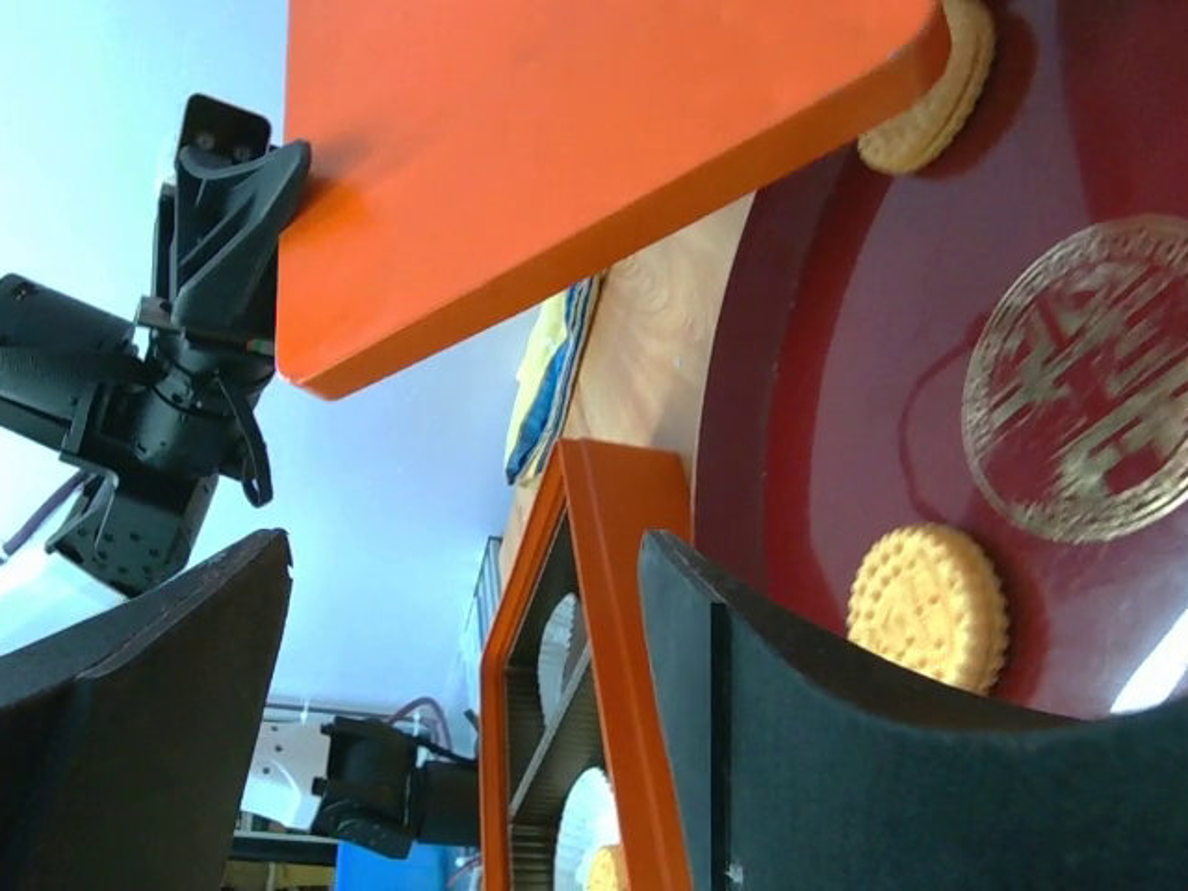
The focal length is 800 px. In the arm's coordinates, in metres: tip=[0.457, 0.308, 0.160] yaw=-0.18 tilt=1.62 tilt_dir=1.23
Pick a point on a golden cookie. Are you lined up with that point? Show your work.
Golden cookie: at (925, 611)
Where the gripper would land if lowered vertically: (1042, 660)
Gap right in the image ~ -0.013 m
Gap up in the image ~ 0.021 m
Image right, in the arm's axes = (cos(yaw), sin(yaw)) = (cos(-0.18), sin(-0.18)) = (0.984, -0.179)
Image up, in the arm's axes = (-sin(yaw), cos(yaw)) = (0.179, 0.984)
Move = gap right * image right + gap up * image up = -0.013 * (0.984, -0.179) + 0.021 * (0.179, 0.984) = (-0.009, 0.023) m
Goal = tip + move = (0.457, 0.308) + (-0.009, 0.023) = (0.448, 0.331) m
Length of the move = sqrt((-0.009)**2 + 0.023**2) = 0.025 m
Lined up (within 0.02 m)? 0.025 >= 0.02, so no
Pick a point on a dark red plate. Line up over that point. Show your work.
Dark red plate: at (1001, 361)
Where the gripper would land if lowered vertically: (1042, 660)
Gap right in the image ~ 0.035 m, after correcting for the viewing angle (in raw pixels, the point is left of the landing spot)
Gap up in the image ~ 0.063 m
Image right, in the arm's axes = (cos(yaw), sin(yaw)) = (cos(-0.18), sin(-0.18)) = (0.984, -0.179)
Image up, in the arm's axes = (-sin(yaw), cos(yaw)) = (0.179, 0.984)
Move = gap right * image right + gap up * image up = 0.035 * (0.984, -0.179) + 0.063 * (0.179, 0.984) = (0.046, 0.056) m
Goal = tip + move = (0.457, 0.308) + (0.046, 0.056) = (0.503, 0.364) m
Length of the move = sqrt(0.046**2 + 0.056**2) = 0.072 m
Lined up before the move (within 0.02 m)? 0.072 >= 0.02, so no
